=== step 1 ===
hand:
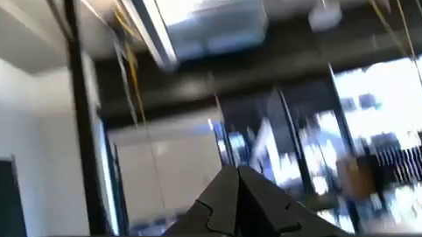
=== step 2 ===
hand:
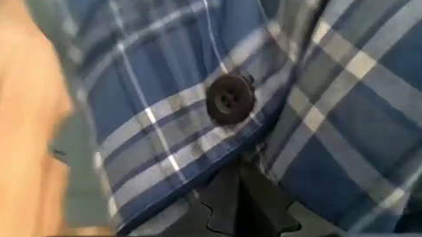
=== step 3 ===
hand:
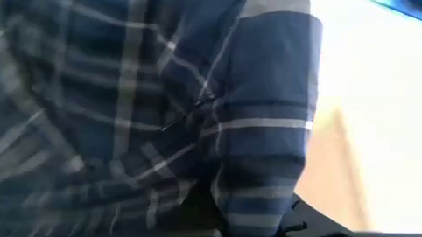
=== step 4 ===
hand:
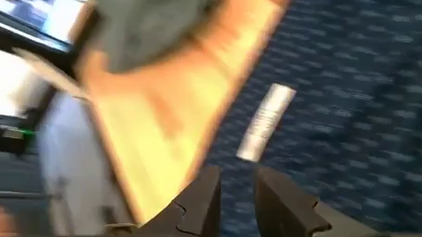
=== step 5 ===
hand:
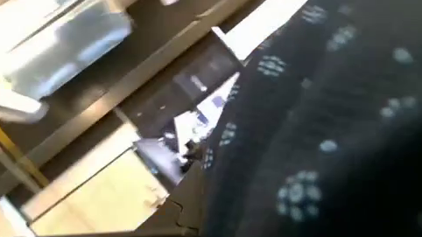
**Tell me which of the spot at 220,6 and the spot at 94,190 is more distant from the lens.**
The spot at 220,6 is deeper.

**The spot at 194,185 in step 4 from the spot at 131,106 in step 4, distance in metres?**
~0.40 m

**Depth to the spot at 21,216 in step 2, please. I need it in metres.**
It's 0.19 m away.

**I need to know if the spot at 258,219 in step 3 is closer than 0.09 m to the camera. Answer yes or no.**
yes

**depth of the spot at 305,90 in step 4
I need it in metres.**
Looks like 0.26 m.

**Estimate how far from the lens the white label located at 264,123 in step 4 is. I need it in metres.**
About 0.29 m from the camera.

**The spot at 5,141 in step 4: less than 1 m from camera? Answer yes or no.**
yes

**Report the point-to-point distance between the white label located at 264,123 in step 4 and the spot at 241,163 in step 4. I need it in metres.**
They're about 0.05 m apart.

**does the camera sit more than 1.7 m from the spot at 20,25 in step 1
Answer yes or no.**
yes

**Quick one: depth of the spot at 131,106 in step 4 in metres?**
It's 0.46 m away.

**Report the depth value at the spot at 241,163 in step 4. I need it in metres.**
0.30 m, roughly.

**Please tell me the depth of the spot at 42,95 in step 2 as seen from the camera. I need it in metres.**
Roughly 0.25 m from the viewpoint.

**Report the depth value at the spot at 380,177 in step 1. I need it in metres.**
It's about 2.37 m away.

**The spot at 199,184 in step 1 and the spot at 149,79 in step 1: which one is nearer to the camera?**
The nearer one is the spot at 199,184 in step 1.

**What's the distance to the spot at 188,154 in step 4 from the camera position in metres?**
Looks like 0.35 m.

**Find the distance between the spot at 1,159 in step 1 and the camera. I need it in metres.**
About 2.81 m.

